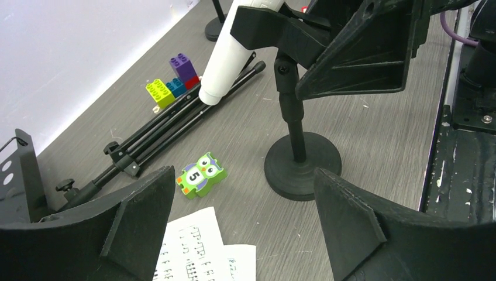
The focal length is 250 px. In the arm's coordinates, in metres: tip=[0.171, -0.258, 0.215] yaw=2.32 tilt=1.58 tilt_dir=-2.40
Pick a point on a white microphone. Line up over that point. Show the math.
White microphone: at (230, 55)
Going straight down, the gripper lands at: (290, 264)
Error right in the picture ≈ -0.011 m
Error up in the picture ≈ 0.120 m
Picture right, in the arm's axes = (cos(yaw), sin(yaw)) = (cos(2.32), sin(2.32)) = (-0.681, 0.732)
Picture up, in the arm's axes = (-sin(yaw), cos(yaw)) = (-0.732, -0.681)
Move = error right × picture right + error up × picture up = -0.011 × (-0.681, 0.732) + 0.120 × (-0.732, -0.681) = (-0.080, -0.090) m
New position = tip + move = (0.171, -0.258) + (-0.080, -0.090) = (0.091, -0.348) m
Distance to move = √((-0.080)² + (-0.090)²) = 0.120 m
Already lined up (within 0.02 m)? 0.120 ≥ 0.02, so no
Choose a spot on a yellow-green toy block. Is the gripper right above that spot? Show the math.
Yellow-green toy block: at (162, 96)
Going straight down, the gripper lands at: (290, 264)
Error right in the picture ≈ -0.188 m
Error up in the picture ≈ 0.274 m
Picture right, in the arm's axes = (cos(yaw), sin(yaw)) = (cos(2.32), sin(2.32)) = (-0.681, 0.732)
Picture up, in the arm's axes = (-sin(yaw), cos(yaw)) = (-0.732, -0.681)
Move = error right × picture right + error up × picture up = -0.188 × (-0.681, 0.732) + 0.274 × (-0.732, -0.681) = (-0.073, -0.324) m
New position = tip + move = (0.171, -0.258) + (-0.073, -0.324) = (0.098, -0.582) m
Distance to move = √((-0.073)² + (-0.324)²) = 0.332 m
Lined up (within 0.02 m)? 0.332 ≥ 0.02, so no
